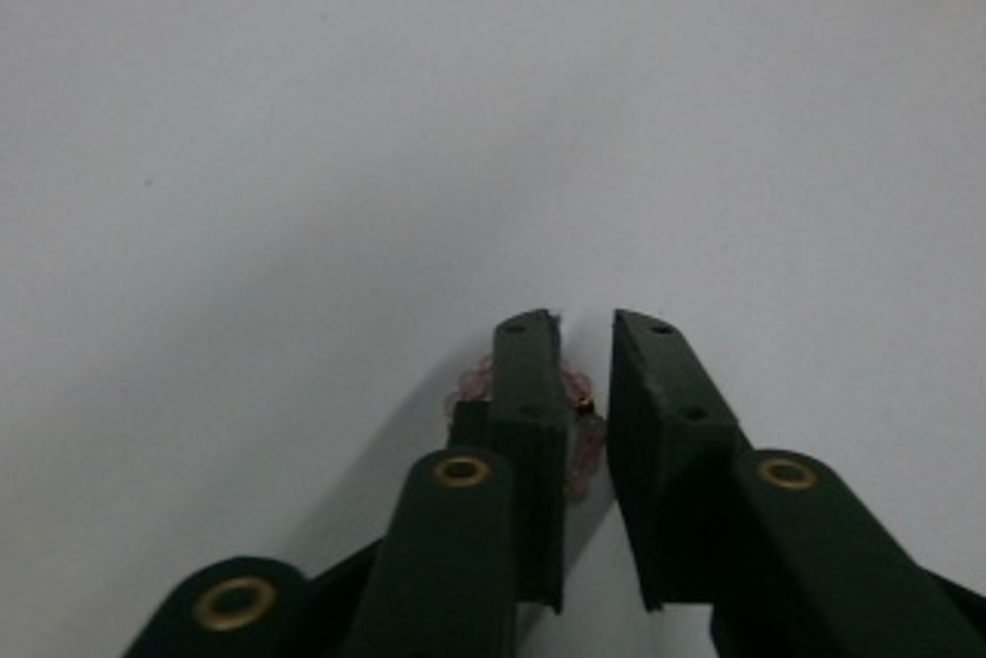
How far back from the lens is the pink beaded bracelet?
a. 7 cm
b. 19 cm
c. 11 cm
c. 11 cm
